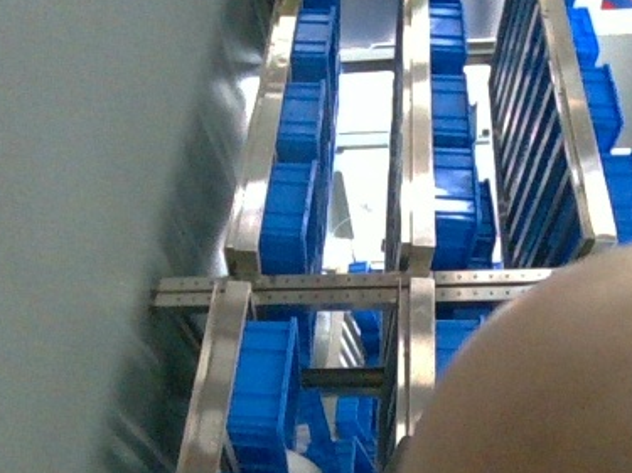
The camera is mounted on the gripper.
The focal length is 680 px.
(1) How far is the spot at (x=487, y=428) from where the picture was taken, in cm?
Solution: Somewhere near 6.9 cm.
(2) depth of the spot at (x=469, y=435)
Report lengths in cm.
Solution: I'd estimate 7.1 cm.
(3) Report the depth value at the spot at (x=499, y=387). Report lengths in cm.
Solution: I'd estimate 7.1 cm.
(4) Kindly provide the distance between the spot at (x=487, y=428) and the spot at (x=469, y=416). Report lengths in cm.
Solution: Estimated: 0.3 cm.
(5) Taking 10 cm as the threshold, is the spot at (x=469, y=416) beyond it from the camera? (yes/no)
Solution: No.
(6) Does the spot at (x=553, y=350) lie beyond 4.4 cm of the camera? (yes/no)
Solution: Yes.
